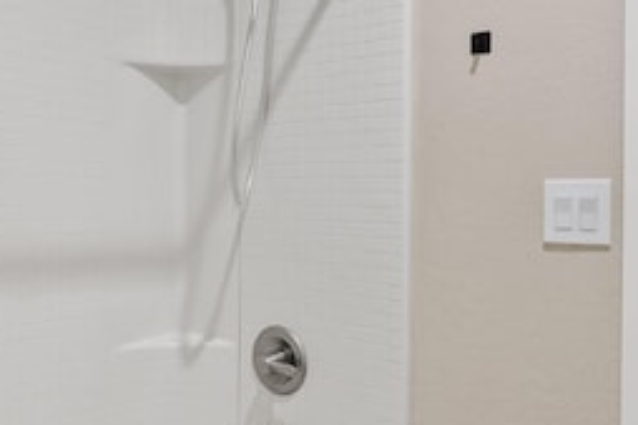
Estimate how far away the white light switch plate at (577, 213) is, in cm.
136.5
